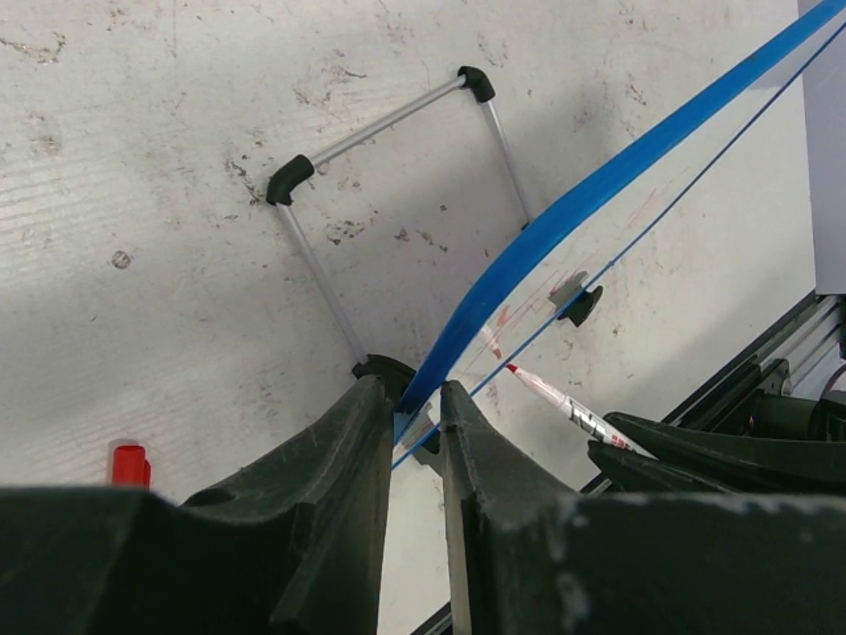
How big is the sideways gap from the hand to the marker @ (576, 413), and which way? 7.9 cm to the right
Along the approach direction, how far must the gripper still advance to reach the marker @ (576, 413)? ~7.1 cm
